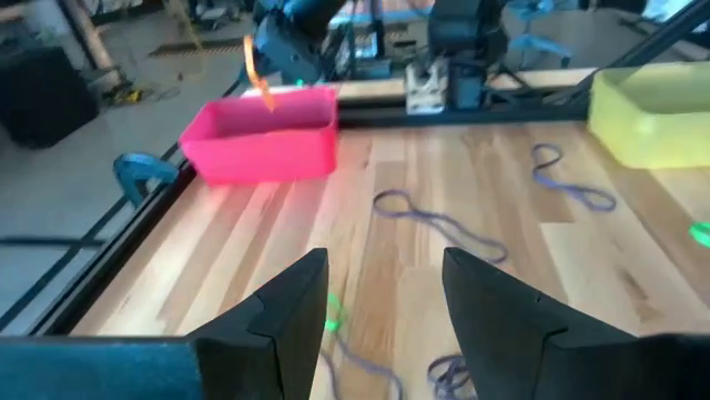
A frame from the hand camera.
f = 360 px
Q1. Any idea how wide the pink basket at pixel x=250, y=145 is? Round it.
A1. Width-wise, the pink basket at pixel x=250, y=145 comes in at 18 cm.

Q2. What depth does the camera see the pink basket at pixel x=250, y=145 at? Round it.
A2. The scene depth at the pink basket at pixel x=250, y=145 is 41 cm.

